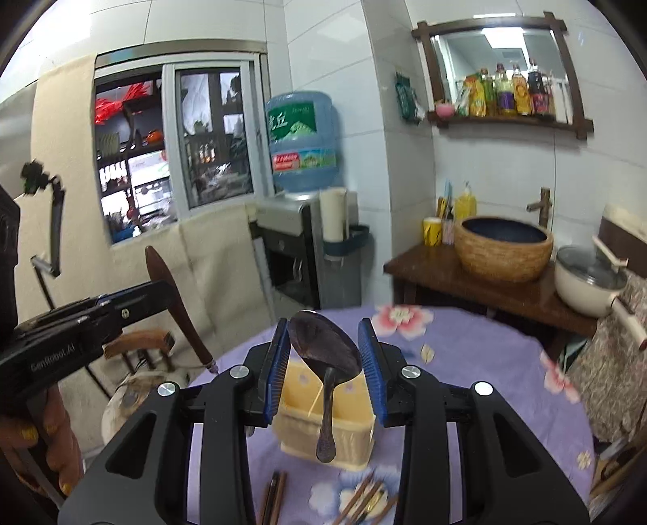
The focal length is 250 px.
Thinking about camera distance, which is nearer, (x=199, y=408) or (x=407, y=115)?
(x=199, y=408)

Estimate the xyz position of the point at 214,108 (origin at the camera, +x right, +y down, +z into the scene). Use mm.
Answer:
(-476, -672, 870)

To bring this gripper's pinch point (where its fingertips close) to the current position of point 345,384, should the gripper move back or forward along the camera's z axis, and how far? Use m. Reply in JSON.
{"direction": "forward", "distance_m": 0.135}

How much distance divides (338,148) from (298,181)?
23.3 cm

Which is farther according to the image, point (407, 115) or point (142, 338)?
point (407, 115)

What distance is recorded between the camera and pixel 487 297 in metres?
0.603

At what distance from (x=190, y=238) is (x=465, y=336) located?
96.8 cm

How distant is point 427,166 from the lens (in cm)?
98.7

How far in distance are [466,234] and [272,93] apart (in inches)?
39.84

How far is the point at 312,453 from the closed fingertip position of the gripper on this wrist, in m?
0.268

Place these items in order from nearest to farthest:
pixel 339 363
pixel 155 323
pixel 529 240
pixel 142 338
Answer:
pixel 339 363, pixel 142 338, pixel 529 240, pixel 155 323

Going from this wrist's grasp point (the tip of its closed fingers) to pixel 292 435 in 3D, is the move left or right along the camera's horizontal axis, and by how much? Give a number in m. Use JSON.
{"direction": "left", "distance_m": 0.039}

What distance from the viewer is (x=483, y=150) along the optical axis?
2.716 feet

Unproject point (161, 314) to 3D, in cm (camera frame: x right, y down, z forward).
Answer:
(-65.7, 21.9, 84.2)

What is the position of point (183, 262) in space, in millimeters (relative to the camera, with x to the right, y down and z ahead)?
(-554, 8, 881)

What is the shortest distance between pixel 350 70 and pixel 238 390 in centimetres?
102.5

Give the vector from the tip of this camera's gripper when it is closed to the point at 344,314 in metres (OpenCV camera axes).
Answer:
(0.052, 0.097, 0.472)

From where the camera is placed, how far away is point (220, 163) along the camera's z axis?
3.191 feet

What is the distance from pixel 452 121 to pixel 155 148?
1.277m

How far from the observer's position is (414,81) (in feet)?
2.702

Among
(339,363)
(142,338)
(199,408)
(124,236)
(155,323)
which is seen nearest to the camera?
(199,408)

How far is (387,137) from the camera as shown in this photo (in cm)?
77.8

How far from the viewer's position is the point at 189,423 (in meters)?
0.063

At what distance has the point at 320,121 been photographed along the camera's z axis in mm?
788

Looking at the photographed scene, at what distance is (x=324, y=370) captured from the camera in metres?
0.114

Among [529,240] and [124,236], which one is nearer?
[529,240]

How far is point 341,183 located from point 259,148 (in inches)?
16.13
